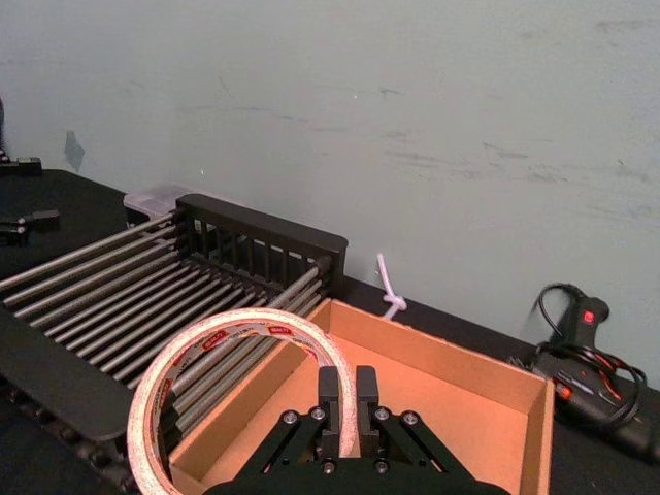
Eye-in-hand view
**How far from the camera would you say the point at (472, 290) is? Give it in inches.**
About 17.1 in

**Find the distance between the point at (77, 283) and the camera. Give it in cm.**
About 38.1 cm

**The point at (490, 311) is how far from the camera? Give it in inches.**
About 17.1 in

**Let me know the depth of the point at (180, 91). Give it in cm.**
About 54.9 cm

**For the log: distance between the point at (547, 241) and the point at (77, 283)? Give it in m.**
About 0.444 m

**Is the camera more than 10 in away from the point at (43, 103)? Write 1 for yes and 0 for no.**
1

